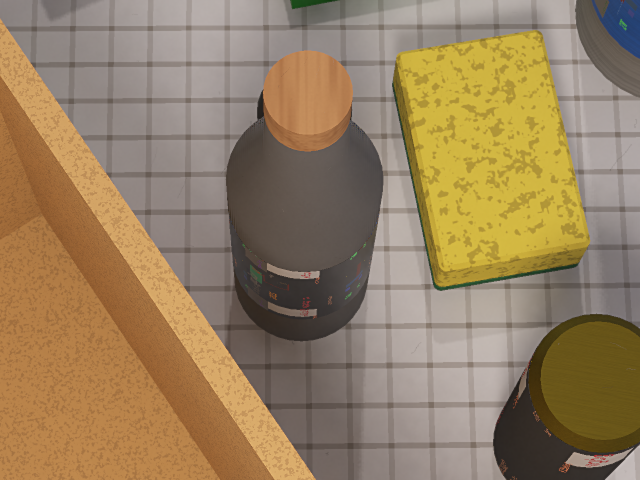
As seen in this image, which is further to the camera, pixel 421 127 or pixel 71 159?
pixel 421 127

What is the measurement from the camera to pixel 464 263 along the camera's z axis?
2.728 feet

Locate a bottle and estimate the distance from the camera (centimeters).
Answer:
(303, 202), 69.8 centimeters

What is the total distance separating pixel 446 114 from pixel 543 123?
43mm

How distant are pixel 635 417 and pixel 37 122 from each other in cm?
24.5

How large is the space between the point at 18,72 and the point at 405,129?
25.5 cm

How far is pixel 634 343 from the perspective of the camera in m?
0.722

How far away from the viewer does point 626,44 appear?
852 millimetres

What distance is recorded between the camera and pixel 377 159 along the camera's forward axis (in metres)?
0.731

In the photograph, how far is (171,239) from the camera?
86.9cm

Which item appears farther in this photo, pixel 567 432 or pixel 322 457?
pixel 322 457

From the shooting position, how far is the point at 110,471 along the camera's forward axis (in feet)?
2.742

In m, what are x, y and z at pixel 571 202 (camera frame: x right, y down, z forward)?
(0.109, -0.016, 0.840)

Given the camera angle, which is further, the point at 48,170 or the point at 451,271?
the point at 451,271

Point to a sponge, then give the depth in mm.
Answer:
[489,160], 845 mm

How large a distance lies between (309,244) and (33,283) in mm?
187

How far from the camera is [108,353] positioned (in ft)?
2.791

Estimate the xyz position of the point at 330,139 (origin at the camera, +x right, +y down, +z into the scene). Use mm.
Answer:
(4, -34, 651)

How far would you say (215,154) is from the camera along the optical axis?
0.881 m
